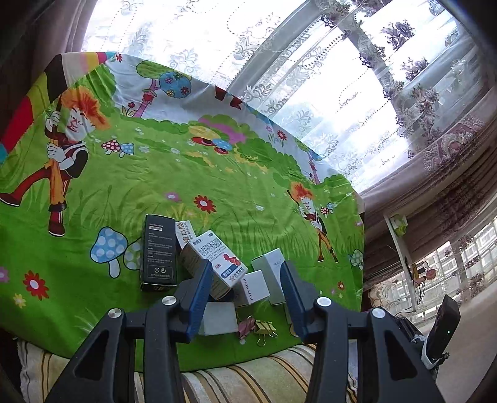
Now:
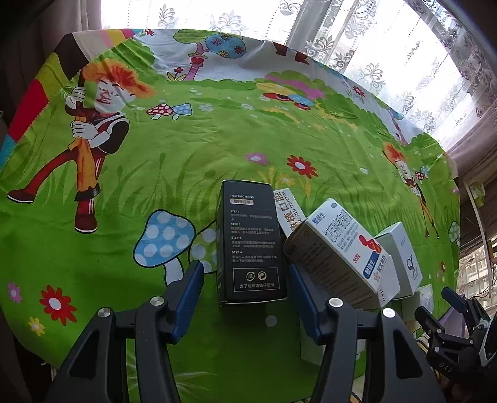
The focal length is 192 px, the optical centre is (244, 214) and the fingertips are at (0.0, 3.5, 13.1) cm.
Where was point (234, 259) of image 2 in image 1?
[148, 260]
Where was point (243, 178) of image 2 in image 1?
[159, 212]
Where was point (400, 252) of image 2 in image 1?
[273, 269]
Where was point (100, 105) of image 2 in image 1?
[69, 132]
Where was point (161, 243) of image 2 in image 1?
[107, 248]
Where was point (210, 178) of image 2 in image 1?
[139, 209]
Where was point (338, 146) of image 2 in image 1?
[241, 187]
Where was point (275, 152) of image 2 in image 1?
[186, 191]
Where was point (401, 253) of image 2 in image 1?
[274, 270]
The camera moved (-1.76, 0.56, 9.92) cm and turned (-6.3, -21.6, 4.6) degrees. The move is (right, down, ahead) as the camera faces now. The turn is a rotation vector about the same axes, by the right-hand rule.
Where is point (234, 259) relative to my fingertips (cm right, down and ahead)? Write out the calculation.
In image 1: (148, 260)
Lens distortion: too large to triangulate
Depth by eye ≈ 10.8 cm
Right of the camera = (x − centre x) × depth ÷ focal length = (234 − 244) × 10.8 ÷ 192 = -0.6 cm
Down from the camera = (y − centre y) × depth ÷ focal length = (259 − 214) × 10.8 ÷ 192 = 2.5 cm
Offset = (right, down, depth) − fingertips = (-0.6, 2.5, 10.8) − (0.0, 3.5, 13.1) = (-0.6, -1.0, -2.3) cm
Between the fingers? maybe
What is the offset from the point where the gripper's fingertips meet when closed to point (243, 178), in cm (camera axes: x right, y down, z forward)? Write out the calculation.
In image 1: (159, 212)
Lens distortion: too large to triangulate
Depth by eye ≈ 19.0 cm
Right of the camera = (x − centre x) × depth ÷ focal length = (243 − 244) × 19.0 ÷ 192 = -0.1 cm
Down from the camera = (y − centre y) × depth ÷ focal length = (178 − 214) × 19.0 ÷ 192 = -3.6 cm
Offset = (right, down, depth) − fingertips = (-0.1, -3.6, 19.0) − (0.0, 3.5, 13.1) = (-0.1, -7.1, 5.9) cm
Between the fingers? no
